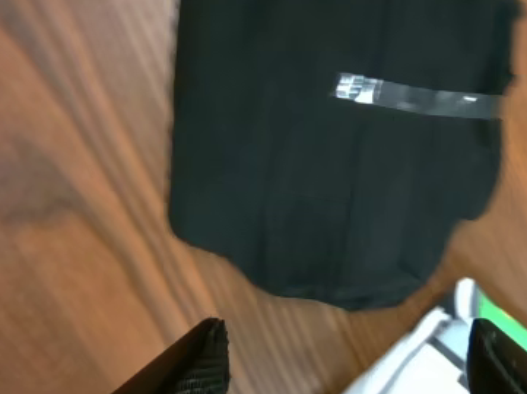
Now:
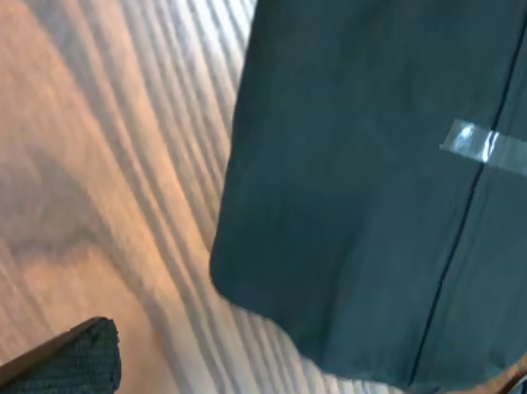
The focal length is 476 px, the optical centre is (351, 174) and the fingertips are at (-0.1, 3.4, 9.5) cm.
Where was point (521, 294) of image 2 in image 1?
[416, 210]
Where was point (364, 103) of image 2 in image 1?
[267, 67]
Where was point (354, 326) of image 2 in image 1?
[283, 249]
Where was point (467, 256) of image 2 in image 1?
[365, 182]
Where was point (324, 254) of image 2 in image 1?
[253, 193]
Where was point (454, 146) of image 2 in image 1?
[342, 93]
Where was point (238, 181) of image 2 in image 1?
[178, 141]
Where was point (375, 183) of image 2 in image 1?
[283, 129]
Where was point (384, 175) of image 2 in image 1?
[290, 123]
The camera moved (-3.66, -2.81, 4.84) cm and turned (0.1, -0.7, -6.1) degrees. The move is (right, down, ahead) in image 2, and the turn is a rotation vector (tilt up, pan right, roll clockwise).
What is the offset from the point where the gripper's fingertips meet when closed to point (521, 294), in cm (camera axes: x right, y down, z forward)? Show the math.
Match in image 1: (416, 210)
Lens distortion: small
With the camera's turn undone = (416, 210) rotated by (-0.1, 0.7, 6.1) degrees = (418, 218)
Parallax in x = 418 − 521 = -103 px
Pixels from centre = 418 − 351 = 67 px
Depth = (focal length × move right − pixels from centre × move ahead) ÷ parallax = (476 × (-3.66) − 67 × 4.84) ÷ (-103) = (-1742.16 − 324.28) ÷ (-103) = -2066.44 ÷ (-103) = 20.1 cm
Right of the camera = (x − centre x) × depth ÷ focal length = (521 − 351) × 20.1 ÷ 476 = 7.2 cm
Down from the camera = (y − centre y) × depth ÷ focal length = (294 − 174) × 20.1 ÷ 476 = 5.1 cm
Offset = (right, down, depth) − fingertips = (7.2, 5.1, 20.1) − (-0.1, 3.4, 9.5) = (7.3, 1.7, 10.6) cm
Between the fingers? no
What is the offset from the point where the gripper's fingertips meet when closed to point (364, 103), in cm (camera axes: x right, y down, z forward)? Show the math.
Match in image 1: (267, 67)
Lens distortion: small
With the camera's turn undone = (267, 67) rotated by (-0.1, 0.7, 6.1) degrees = (285, 60)
Parallax in x = 285 − 364 = -79 px
Pixels from centre = 285 − 351 = -66 px
Depth = (focal length × move right − pixels from centre × move ahead) ÷ parallax = (476 × (-3.66) − (-66) × 4.84) ÷ (-79) = (-1742.16 − (-319.44)) ÷ (-79) = -1422.72 ÷ (-79) = 18.0 cm
Right of the camera = (x − centre x) × depth ÷ focal length = (364 − 351) × 18.0 ÷ 476 = 0.5 cm
Down from the camera = (y − centre y) × depth ÷ focal length = (103 − 174) × 18.0 ÷ 476 = -2.7 cm
Offset = (right, down, depth) − fingertips = (0.5, -2.7, 18.0) − (-0.1, 3.4, 9.5) = (0.6, -6.1, 8.5) cm
Between the fingers? no
